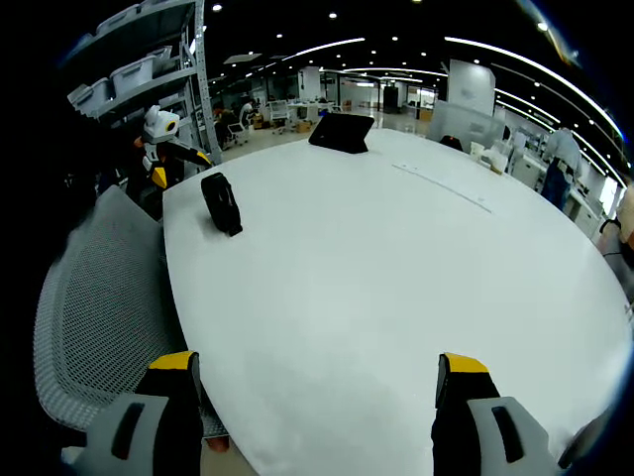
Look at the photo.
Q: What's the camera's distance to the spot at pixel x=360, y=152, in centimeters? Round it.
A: Around 56 centimeters.
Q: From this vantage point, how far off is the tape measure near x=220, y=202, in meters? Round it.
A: That's 0.30 meters.
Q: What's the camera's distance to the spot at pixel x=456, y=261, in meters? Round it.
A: It's roughly 0.25 meters from the lens.
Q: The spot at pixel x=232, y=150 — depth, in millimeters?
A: About 3130 millimeters.
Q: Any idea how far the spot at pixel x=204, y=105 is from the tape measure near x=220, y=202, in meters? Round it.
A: About 0.95 meters.
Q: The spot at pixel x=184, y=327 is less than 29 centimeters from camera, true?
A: Yes
